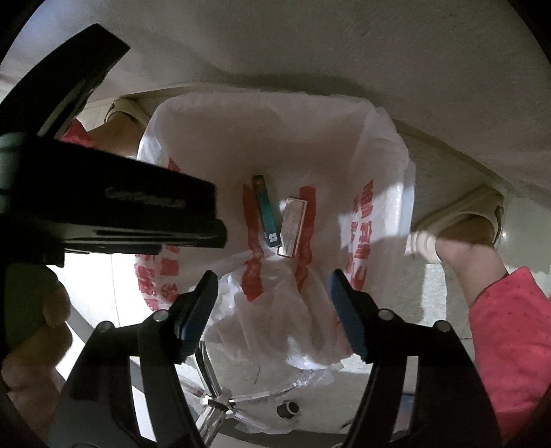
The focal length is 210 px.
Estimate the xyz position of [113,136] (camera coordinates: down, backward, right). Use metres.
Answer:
(-0.154, -0.276, -0.295)

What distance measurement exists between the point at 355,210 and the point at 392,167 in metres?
0.10

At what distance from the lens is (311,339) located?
0.559ft

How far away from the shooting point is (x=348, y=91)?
126 millimetres

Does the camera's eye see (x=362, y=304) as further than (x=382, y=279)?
No

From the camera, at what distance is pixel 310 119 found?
151 mm

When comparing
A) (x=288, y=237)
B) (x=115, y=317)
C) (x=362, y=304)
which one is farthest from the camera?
(x=115, y=317)

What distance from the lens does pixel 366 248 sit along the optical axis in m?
0.18

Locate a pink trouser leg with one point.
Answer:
[509,345]

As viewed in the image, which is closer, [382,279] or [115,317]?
[382,279]

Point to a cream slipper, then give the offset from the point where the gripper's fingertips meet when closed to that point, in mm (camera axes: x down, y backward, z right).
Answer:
(426, 244), offset (5, -179, 267)

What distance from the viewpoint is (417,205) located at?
12.79 inches

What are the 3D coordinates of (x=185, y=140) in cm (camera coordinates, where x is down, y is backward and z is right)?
(-8.3, -19.2, -9.3)

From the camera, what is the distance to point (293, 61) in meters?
0.11

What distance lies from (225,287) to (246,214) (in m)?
0.14

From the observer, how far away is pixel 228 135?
215 millimetres

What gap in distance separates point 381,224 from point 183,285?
0.22m

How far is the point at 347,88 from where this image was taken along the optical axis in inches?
4.77

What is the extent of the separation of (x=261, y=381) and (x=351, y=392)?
0.788 feet
